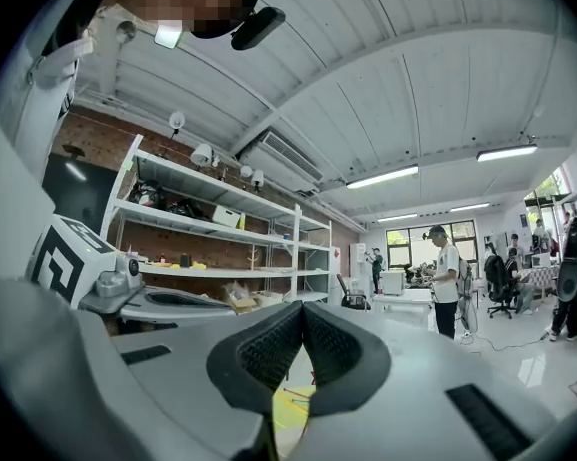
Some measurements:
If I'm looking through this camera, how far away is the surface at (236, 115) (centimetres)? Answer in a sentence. The distance between the lens and the surface at (236, 115) is 180.6 centimetres.
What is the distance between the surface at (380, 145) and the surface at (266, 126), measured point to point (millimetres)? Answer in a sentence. The straight-line distance between the surface at (380, 145) and the surface at (266, 126) is 1845 millimetres.
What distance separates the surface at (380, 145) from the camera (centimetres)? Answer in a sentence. The surface at (380, 145) sits 203.7 centimetres from the camera.
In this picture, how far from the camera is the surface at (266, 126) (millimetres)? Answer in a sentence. The distance between the lens and the surface at (266, 126) is 1718 millimetres.
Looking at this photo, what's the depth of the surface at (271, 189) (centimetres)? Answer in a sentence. The camera is separated from the surface at (271, 189) by 295.4 centimetres.
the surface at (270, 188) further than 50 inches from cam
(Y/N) Y
